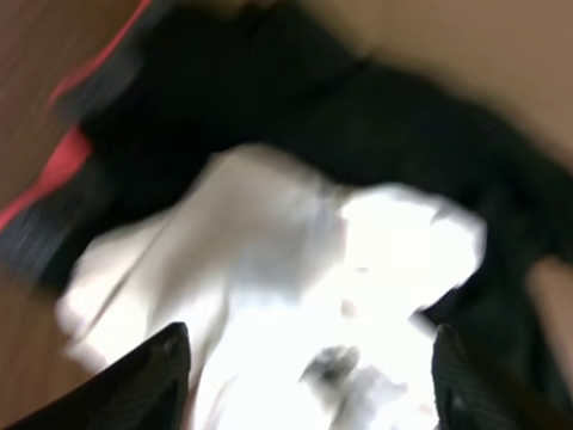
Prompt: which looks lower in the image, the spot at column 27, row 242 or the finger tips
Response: the finger tips

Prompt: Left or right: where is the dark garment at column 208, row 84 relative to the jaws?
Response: left

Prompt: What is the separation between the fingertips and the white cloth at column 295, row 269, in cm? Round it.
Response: 17 centimeters

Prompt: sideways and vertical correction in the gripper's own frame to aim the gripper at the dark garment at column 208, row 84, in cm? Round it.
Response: 8 centimeters to the left, then 4 centimeters up

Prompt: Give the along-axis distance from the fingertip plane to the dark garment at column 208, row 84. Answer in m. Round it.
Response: 0.25 meters

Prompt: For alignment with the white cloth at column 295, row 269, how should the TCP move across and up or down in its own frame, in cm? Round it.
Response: 1 centimeter to the left, then 7 centimeters down

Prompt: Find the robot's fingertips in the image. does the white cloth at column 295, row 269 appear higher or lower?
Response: higher

